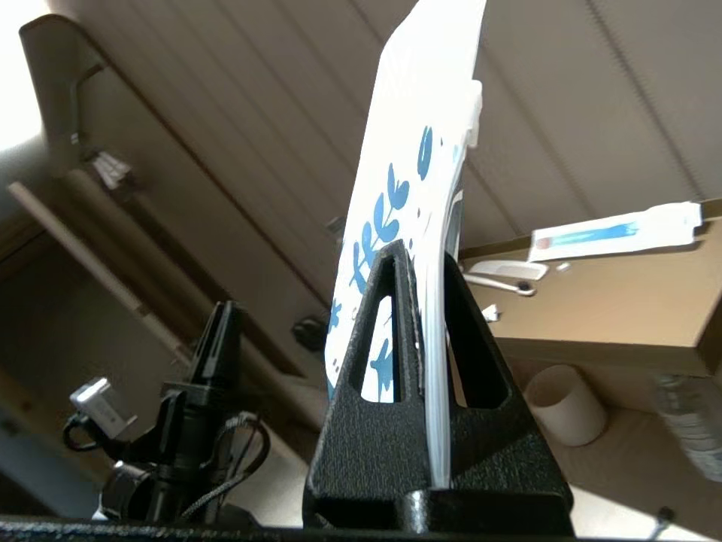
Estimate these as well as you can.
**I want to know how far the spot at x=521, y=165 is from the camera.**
58.9 cm or so.

